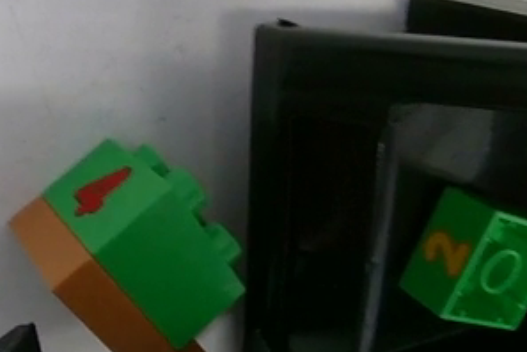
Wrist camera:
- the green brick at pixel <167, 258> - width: 0.024 m
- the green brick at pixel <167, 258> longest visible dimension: 0.043 m
